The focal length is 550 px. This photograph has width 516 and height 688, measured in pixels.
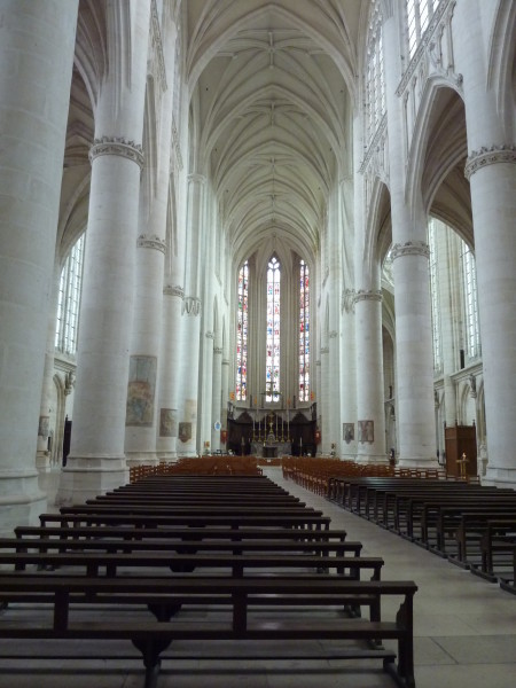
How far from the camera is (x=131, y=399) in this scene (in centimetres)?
1568

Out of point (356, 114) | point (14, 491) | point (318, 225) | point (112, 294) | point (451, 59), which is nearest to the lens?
point (14, 491)

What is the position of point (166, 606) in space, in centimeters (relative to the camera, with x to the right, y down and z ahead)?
(-58, 168, 351)

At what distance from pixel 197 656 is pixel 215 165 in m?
40.1

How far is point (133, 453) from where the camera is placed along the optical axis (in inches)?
639

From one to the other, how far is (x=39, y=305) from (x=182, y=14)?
25.2m

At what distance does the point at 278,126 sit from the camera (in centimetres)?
4031

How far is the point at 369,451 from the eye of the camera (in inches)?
953

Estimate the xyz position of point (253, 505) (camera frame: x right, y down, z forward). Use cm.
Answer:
(-5, 191, 650)

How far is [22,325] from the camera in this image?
233 inches

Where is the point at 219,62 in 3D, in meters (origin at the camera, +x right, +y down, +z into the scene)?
(-2.30, -16.85, 32.78)

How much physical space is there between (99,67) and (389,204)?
15.4 m

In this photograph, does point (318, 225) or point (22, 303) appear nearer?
point (22, 303)

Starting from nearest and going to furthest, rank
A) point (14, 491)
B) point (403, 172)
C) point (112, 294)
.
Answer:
point (14, 491) → point (112, 294) → point (403, 172)

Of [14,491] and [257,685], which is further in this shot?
[14,491]

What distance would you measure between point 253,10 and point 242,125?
10972 mm

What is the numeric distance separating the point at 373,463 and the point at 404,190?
1133 centimetres

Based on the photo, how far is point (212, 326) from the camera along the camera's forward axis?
40125 mm

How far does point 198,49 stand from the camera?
1096 inches

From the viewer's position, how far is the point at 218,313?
46.2 meters

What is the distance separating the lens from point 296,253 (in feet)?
209

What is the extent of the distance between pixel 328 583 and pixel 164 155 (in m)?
18.6

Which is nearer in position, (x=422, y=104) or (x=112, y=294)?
(x=112, y=294)
